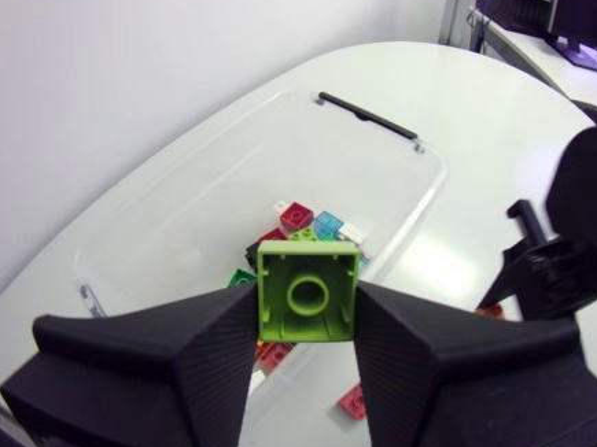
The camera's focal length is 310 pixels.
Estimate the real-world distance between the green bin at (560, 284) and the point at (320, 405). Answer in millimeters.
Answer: There isn't a green bin in this view.
